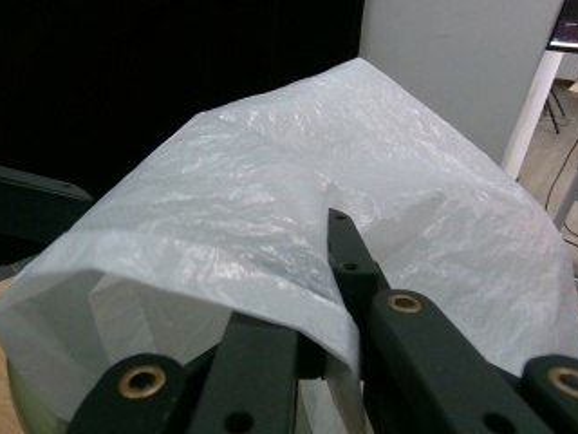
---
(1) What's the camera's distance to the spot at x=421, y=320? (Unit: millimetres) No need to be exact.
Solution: 65 millimetres.
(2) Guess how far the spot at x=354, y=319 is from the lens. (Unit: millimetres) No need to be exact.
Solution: 77 millimetres.
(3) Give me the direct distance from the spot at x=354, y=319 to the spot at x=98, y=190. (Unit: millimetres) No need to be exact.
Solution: 1360 millimetres.
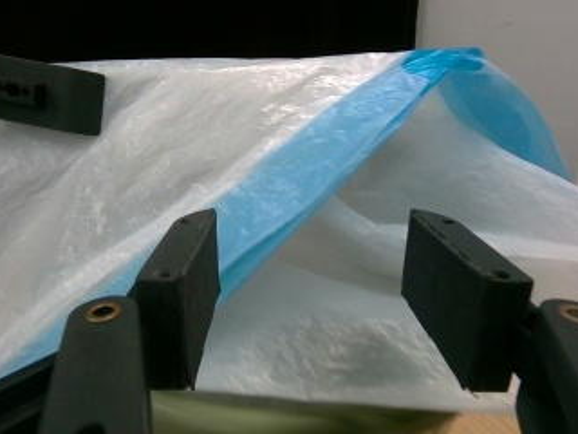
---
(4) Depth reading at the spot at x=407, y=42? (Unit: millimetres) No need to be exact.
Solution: 1501 millimetres.
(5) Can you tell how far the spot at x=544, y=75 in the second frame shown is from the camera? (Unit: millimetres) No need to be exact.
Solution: 1510 millimetres.
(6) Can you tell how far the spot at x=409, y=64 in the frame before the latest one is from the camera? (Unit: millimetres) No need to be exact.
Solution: 1724 millimetres.
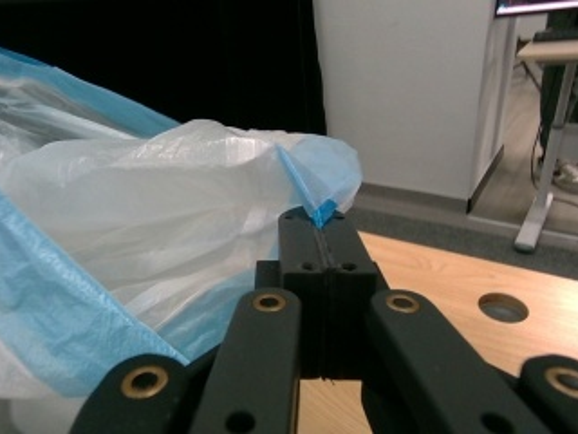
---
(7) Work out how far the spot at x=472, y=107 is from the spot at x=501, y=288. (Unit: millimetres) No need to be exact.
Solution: 1380 millimetres.
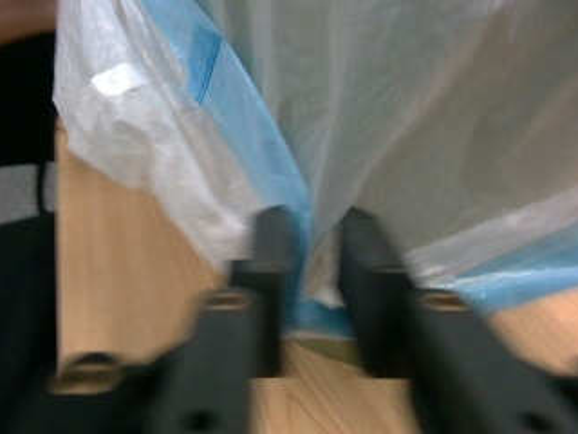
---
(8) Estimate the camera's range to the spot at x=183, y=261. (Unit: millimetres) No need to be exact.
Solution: 257 millimetres.
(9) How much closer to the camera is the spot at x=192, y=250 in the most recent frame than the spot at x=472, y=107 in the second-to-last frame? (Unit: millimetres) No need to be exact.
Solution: 1371 millimetres.
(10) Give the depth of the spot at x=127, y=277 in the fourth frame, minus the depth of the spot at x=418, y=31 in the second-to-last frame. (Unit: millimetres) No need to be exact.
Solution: -1358 millimetres.
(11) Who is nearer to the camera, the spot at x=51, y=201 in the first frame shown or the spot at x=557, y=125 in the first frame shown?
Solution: The spot at x=51, y=201 in the first frame shown.
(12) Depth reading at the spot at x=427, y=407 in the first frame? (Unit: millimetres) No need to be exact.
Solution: 51 millimetres.
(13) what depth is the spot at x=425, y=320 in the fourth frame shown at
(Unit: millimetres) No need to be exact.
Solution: 64 millimetres.
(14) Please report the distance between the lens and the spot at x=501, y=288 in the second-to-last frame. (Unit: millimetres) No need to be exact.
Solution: 470 millimetres.
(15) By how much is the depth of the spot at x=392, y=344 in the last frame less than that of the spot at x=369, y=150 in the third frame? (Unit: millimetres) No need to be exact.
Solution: 1871 millimetres.
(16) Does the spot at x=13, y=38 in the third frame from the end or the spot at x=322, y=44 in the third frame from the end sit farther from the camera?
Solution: The spot at x=322, y=44 in the third frame from the end.
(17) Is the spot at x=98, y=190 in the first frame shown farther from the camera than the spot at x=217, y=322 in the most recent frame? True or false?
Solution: True.
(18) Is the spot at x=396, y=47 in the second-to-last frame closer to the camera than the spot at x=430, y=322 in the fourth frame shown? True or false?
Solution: False.
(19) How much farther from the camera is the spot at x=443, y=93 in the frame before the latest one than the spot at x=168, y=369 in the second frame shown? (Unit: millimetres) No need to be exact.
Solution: 1594 millimetres.
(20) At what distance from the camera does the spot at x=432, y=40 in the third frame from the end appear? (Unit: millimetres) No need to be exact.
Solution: 1719 millimetres.
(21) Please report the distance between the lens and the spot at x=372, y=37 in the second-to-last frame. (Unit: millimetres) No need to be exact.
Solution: 1698 millimetres.
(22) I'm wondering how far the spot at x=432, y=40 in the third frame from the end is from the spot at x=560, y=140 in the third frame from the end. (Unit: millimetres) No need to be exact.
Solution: 660 millimetres.
